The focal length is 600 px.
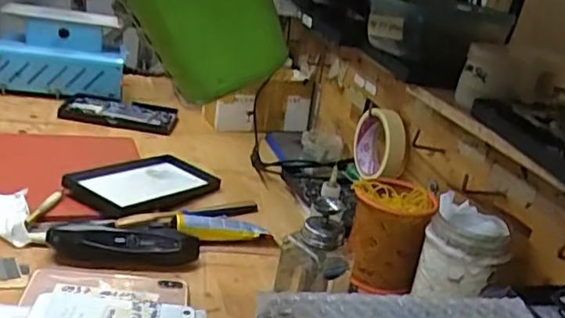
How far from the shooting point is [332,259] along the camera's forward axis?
546mm

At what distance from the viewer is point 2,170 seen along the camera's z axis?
89.9 cm

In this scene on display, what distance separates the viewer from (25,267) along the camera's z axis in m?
0.56

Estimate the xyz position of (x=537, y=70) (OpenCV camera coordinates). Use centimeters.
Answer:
(22.9, -7.9, 54.3)

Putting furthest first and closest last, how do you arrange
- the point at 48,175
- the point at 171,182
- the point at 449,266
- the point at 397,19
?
the point at 48,175 > the point at 171,182 > the point at 397,19 > the point at 449,266

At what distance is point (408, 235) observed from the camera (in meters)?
0.60

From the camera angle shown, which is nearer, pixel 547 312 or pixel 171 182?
pixel 547 312

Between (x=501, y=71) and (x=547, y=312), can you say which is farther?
(x=501, y=71)

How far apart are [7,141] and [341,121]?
0.48m

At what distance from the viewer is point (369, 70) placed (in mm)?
791

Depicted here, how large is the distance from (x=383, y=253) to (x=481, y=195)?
0.12 m

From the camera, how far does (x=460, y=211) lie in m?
0.54

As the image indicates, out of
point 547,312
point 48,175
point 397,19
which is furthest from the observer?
point 48,175

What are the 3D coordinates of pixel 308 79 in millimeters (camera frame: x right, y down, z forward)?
(42, -128, 976)

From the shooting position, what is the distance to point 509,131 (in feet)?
1.59

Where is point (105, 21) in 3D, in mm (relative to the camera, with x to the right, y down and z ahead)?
(-277, -215, 945)

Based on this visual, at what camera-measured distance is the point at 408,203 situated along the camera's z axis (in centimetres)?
62.9

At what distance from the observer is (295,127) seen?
1.04 m

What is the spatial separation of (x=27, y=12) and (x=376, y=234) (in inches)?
24.03

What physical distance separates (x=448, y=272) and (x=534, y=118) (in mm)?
148

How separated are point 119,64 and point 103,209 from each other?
346 millimetres

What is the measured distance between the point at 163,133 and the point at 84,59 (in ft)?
0.56
